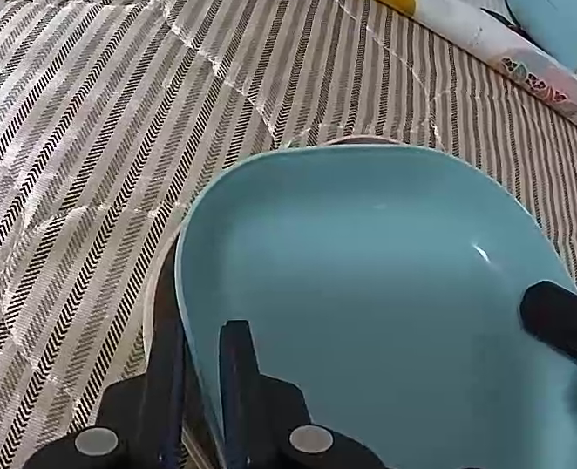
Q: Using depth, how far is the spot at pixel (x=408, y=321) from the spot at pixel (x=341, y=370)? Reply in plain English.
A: Measured point to point, the spot at pixel (x=408, y=321) and the spot at pixel (x=341, y=370) are 2.9 cm apart.
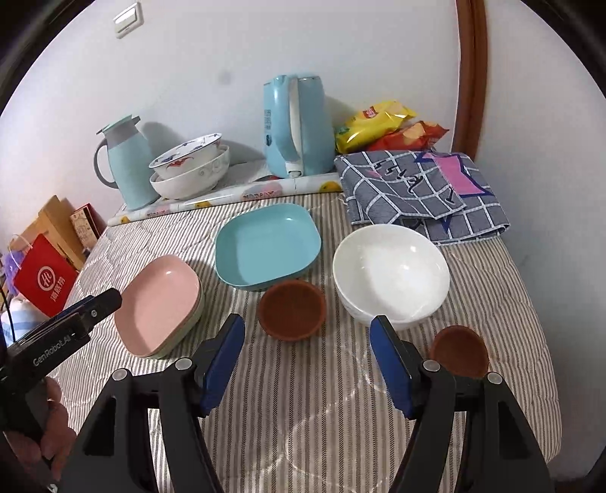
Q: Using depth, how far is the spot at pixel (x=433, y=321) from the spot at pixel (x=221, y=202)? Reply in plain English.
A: Measured point to point, the spot at pixel (x=433, y=321) and the spot at pixel (x=221, y=202) are 40.0 cm apart.
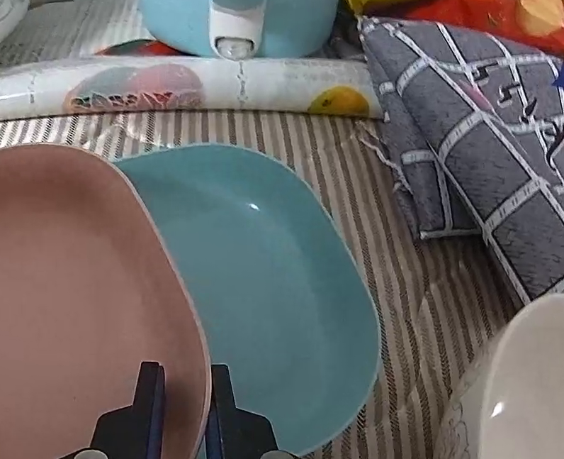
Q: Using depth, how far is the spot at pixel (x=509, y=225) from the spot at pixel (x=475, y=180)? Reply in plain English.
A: Measured point to point, the spot at pixel (x=509, y=225) and the spot at pixel (x=475, y=180) are 2.7 cm apart.
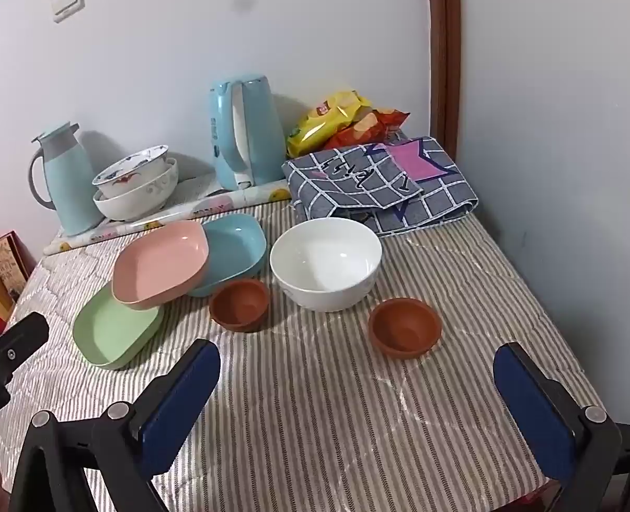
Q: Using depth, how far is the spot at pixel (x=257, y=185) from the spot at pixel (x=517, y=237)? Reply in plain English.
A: Measured point to point, the spot at pixel (x=257, y=185) and the spot at pixel (x=517, y=237) are 49.1 cm apart.
